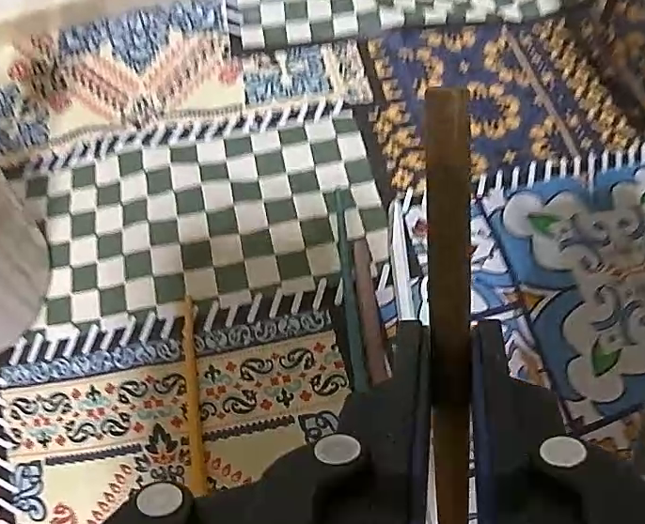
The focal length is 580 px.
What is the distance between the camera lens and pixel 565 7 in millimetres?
344

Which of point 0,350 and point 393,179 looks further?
point 393,179

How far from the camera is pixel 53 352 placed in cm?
25.1

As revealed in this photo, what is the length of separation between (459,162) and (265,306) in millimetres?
179

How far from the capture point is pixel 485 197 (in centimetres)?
28.6

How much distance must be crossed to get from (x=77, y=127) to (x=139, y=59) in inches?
2.13

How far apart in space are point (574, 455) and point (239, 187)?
23.7cm

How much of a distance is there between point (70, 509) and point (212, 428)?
0.077 metres

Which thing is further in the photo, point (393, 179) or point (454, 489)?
point (393, 179)

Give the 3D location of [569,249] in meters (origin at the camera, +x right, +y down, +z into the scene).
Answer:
(0.122, -0.005, 0.269)

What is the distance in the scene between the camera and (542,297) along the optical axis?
260 mm

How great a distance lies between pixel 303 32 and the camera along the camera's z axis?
0.338 m

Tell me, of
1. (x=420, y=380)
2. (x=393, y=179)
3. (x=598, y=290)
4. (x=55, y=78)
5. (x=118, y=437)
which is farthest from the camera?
(x=55, y=78)

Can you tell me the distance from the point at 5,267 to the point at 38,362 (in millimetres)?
51

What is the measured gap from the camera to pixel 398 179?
291 millimetres

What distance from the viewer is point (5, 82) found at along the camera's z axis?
12.27 inches

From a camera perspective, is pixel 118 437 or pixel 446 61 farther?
pixel 446 61

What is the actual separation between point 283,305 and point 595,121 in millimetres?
215

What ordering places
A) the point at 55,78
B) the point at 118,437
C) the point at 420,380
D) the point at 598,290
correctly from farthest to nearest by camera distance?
the point at 55,78, the point at 598,290, the point at 118,437, the point at 420,380

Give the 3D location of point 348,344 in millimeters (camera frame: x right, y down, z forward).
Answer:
(11, 36, 253)

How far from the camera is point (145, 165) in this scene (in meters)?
0.294

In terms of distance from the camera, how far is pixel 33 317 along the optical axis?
0.256 meters

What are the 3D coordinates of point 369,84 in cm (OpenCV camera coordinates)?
(2.6, -10.3, 32.3)
